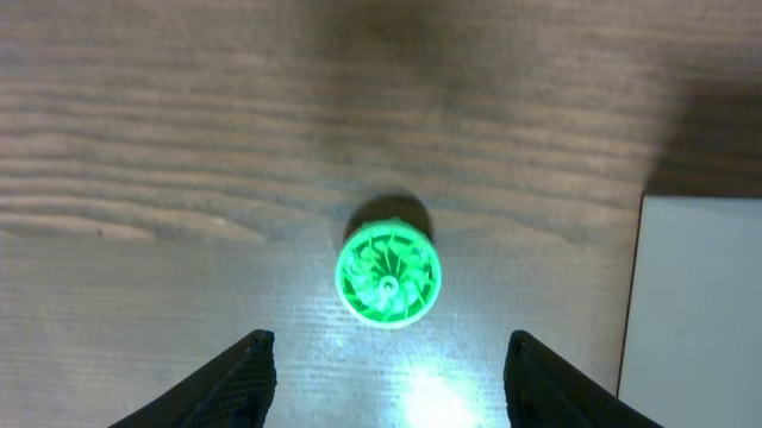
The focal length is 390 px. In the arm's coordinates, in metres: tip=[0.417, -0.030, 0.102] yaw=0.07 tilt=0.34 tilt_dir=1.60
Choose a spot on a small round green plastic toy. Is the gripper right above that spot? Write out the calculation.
Small round green plastic toy: at (387, 266)
Spot straight below the gripper: (379, 264)
Error right in the picture ≈ 0.004 m
Error up in the picture ≈ -0.001 m
Picture right, in the arm's axes = (cos(yaw), sin(yaw)) = (cos(0.07), sin(0.07)) = (0.998, 0.070)
Picture up, in the arm's axes = (-sin(yaw), cos(yaw)) = (-0.070, 0.998)
Move = error right × picture right + error up × picture up = 0.004 × (0.998, 0.070) + (-0.001) × (-0.070, 0.998) = (0.004, -0.001) m
New position = tip + move = (0.417, -0.030) + (0.004, -0.001) = (0.421, -0.031) m
Distance to move = √(0.004² + (-0.001)²) = 0.004 m
Lined up (within 0.02 m)? 0.004 < 0.02, so yes
